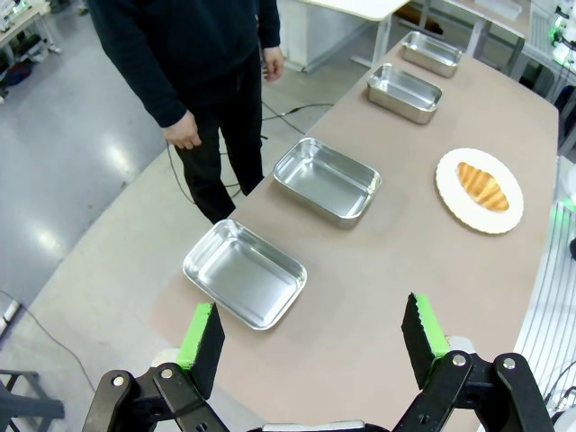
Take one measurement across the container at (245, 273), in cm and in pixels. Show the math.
True size ≈ 13.0 cm
Edge pixels: (221, 304), (268, 242)
Size in pixels = sqrt((268 - 221)^2 + (304 - 242)^2) = 78 px
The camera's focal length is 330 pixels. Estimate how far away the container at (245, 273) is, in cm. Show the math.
Distance = focal length * true size / size in pixels = 330 * 13.0 / 78 = 55.0 cm
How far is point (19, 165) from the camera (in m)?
1.947
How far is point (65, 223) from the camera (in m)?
1.687
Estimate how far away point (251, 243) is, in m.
0.564
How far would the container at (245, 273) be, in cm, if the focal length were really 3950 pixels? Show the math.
Distance = focal length * true size / size in pixels = 3950 * 13.0 / 78 = 658.3 cm
